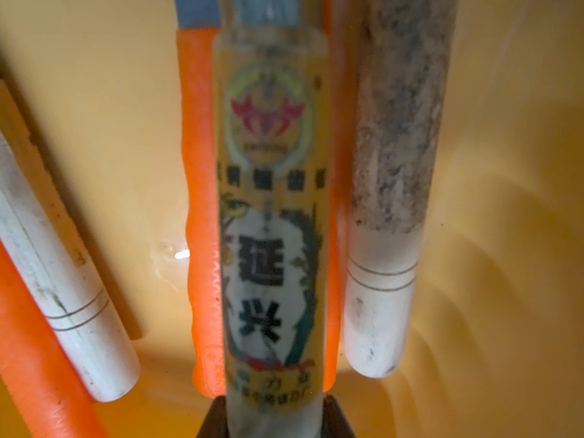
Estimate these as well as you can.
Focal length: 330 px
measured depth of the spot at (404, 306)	113 mm.
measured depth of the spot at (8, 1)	92 mm.
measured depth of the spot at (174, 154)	113 mm.
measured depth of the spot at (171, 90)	102 mm.
